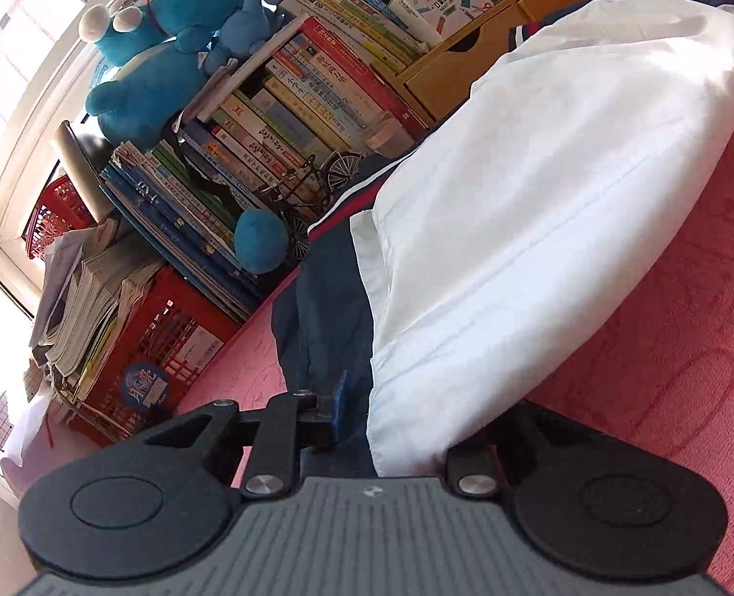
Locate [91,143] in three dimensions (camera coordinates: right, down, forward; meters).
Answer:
(-0.377, -0.208, 0.355)

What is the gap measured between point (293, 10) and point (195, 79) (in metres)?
0.17

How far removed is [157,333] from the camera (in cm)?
42.7

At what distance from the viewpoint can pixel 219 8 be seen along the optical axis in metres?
0.34

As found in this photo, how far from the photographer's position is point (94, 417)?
1.372 feet

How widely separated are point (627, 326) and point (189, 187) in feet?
1.50

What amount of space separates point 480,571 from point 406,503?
0.02 metres

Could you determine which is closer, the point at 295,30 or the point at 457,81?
the point at 295,30

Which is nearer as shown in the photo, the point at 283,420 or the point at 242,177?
the point at 283,420

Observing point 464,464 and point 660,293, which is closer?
point 464,464

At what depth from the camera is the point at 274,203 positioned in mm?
444

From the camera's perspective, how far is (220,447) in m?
0.07

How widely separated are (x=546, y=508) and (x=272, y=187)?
0.45 metres

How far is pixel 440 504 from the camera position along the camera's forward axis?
0.175ft

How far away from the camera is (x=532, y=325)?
7.9 centimetres

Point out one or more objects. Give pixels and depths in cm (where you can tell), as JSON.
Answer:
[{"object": "pink rabbit-print carpet", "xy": [690, 326]}, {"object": "white garment", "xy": [544, 210]}, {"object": "small bicycle model", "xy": [321, 186], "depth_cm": 44.9}]

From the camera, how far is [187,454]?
6.5 centimetres

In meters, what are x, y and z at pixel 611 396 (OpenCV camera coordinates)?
(0.081, 0.033, 0.098)
